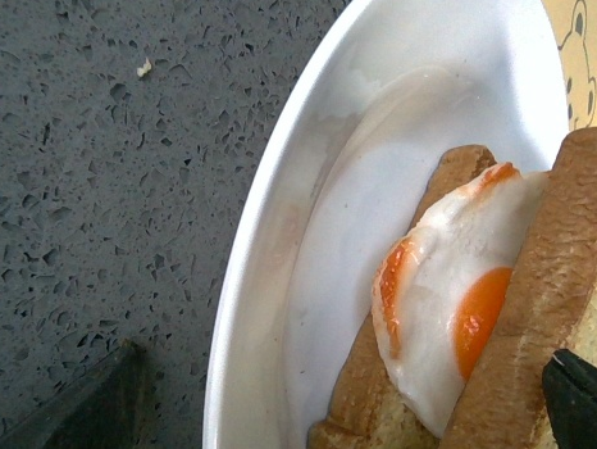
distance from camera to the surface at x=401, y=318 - 13.4 centimeters
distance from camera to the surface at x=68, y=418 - 7.4 centimeters
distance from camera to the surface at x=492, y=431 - 11.1 centimeters
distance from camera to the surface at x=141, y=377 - 10.1 centimeters
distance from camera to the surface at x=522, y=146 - 18.8 centimeters
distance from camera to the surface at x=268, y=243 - 8.5 centimeters
